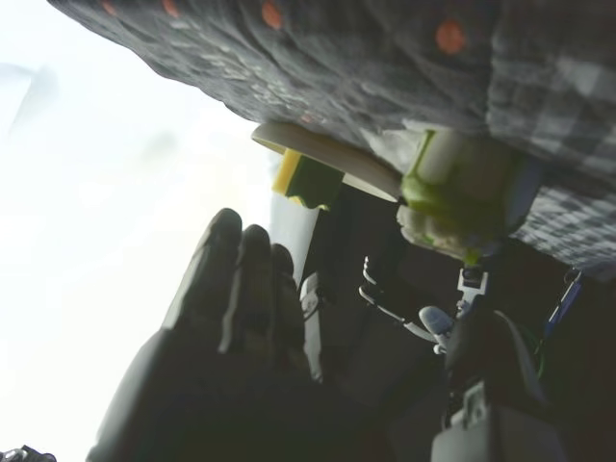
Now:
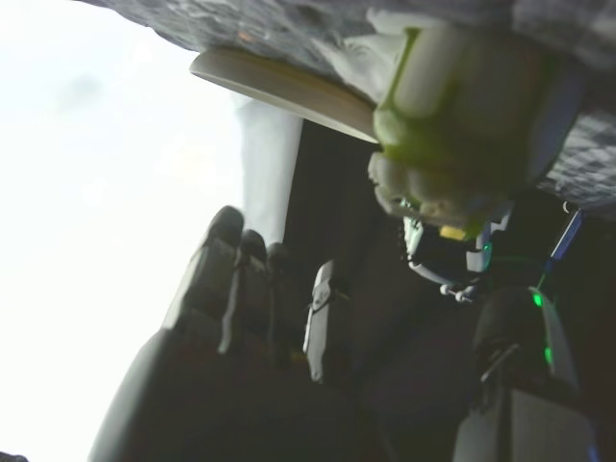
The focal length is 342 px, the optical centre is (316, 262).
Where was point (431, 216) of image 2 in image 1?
[441, 247]
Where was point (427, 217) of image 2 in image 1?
[438, 248]
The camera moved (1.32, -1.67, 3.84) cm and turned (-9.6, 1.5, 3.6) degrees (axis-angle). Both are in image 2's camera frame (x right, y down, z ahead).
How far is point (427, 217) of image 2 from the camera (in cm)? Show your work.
In image 1: (438, 248)
Lens distortion: small
With the camera's turn undone = (438, 248) rotated by (9.6, -1.5, -3.6) degrees = (428, 183)
Parallax in y = 183 - 217 = -34 px
Pixels from centre = 183 - 262 = -79 px
Depth = (focal length × move down - pixels from centre × move ahead) / parallax = (342 × (-1.67) - (-79) × 3.84) / (-34) = (-571.14 - (-303.36)) / (-34) = -267.78 / (-34) = 7.9 cm
